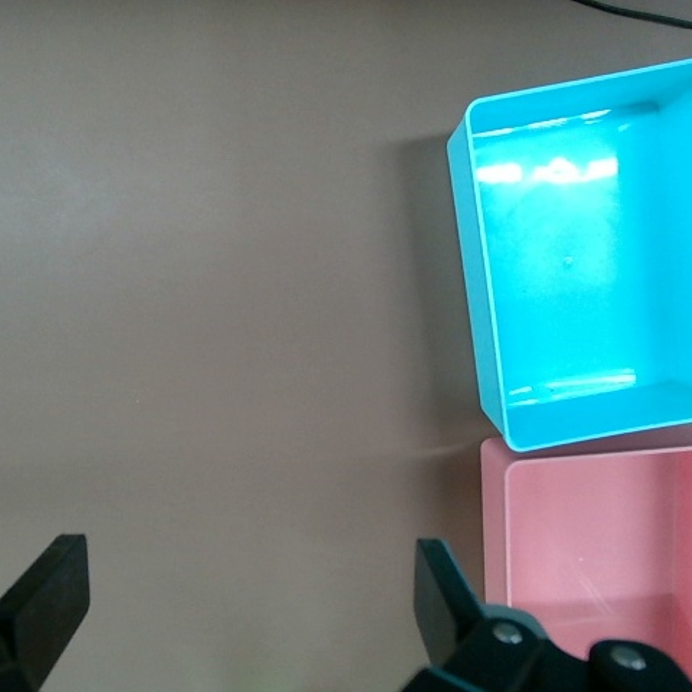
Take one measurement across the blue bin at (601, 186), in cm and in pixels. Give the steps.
Physical size ~ 31.5 cm
Edges: (593, 79), (638, 429)
Size in pixels = sqrt((638 - 593)**2 + (429 - 79)**2) = 353 px
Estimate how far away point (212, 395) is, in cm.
61.2
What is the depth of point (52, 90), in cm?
56.9
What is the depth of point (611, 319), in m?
0.595
